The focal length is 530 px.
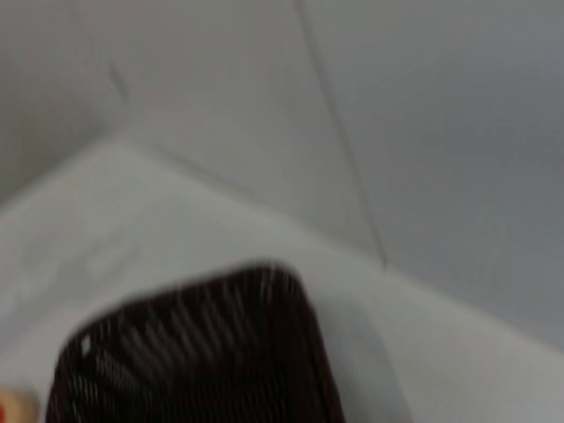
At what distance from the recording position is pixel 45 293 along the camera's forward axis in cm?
66.9

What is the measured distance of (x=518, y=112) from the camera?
28.3cm

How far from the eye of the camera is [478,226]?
0.376 m

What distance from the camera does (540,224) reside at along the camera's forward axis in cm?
33.0

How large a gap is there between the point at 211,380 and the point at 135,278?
0.681ft

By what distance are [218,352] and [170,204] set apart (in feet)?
0.987

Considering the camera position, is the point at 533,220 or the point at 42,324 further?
the point at 42,324

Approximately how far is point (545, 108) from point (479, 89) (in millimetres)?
35

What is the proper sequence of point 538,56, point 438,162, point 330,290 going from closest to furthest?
point 538,56 → point 438,162 → point 330,290

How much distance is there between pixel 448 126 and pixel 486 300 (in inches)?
6.92

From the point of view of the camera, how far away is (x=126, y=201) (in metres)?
0.770

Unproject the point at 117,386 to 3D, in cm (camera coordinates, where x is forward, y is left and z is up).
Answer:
(46.7, 14.8, -15.1)

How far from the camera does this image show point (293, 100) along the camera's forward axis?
43.0 cm

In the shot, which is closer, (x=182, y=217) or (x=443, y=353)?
(x=443, y=353)

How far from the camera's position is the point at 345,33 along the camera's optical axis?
0.333m

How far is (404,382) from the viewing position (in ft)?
1.437

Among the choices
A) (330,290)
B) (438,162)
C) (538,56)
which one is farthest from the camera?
(330,290)

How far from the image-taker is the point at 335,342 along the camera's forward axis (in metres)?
0.487

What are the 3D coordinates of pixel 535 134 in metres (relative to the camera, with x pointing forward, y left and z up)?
(0.285, -0.131, 0.042)

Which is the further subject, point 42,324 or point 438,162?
point 42,324

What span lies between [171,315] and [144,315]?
2.2cm

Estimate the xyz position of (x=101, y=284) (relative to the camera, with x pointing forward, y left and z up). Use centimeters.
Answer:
(64.8, 22.5, -8.6)

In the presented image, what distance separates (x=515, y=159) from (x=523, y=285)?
12.2cm
